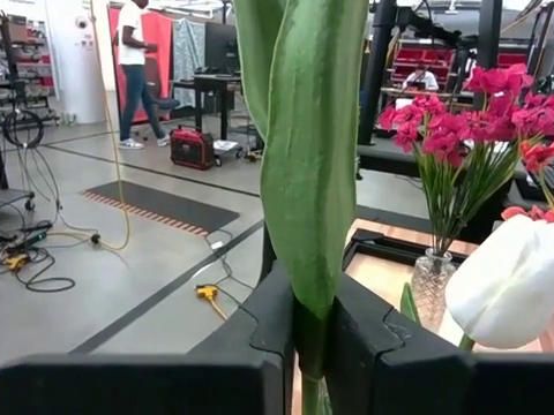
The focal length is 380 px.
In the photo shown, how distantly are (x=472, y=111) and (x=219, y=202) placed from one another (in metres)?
2.895

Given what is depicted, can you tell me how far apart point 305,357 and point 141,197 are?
3.344 metres

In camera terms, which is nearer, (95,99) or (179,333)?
(179,333)

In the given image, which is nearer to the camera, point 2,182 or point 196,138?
point 2,182

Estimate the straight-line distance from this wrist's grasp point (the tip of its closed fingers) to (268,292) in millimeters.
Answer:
29

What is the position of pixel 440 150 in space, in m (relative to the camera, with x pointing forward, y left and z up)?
(0.421, -0.183, 0.064)

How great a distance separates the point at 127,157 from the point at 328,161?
4.557 meters

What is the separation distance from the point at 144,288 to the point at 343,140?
2.139m

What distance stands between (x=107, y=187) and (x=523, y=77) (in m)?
3.490

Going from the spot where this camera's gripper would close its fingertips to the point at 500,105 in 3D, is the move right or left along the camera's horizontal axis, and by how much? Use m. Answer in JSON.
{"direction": "right", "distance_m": 0.240}

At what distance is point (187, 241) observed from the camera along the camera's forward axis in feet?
8.407

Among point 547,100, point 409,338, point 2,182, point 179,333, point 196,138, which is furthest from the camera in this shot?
point 196,138

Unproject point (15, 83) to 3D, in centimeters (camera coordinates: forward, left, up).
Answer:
(248.0, 176.8, 83.9)

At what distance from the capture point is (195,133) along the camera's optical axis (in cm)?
395.4

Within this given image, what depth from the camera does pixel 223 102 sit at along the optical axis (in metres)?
4.262

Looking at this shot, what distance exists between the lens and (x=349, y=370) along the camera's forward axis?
0.069 metres

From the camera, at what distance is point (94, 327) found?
1732mm

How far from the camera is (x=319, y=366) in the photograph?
8.6 cm

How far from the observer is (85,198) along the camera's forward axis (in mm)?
3122

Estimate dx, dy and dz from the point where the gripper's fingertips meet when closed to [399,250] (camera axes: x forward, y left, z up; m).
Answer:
(0.675, -0.248, -0.070)

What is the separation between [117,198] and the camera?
124.44 inches

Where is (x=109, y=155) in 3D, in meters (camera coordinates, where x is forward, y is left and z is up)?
(4.340, 1.969, 0.616)

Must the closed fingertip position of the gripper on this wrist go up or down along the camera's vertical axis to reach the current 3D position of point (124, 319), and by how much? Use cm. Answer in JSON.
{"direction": "down", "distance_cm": 52.7}

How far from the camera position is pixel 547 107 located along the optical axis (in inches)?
14.91

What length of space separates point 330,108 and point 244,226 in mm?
2764

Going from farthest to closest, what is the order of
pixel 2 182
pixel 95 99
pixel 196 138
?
pixel 95 99 > pixel 196 138 > pixel 2 182

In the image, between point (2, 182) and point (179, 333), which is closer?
point (179, 333)
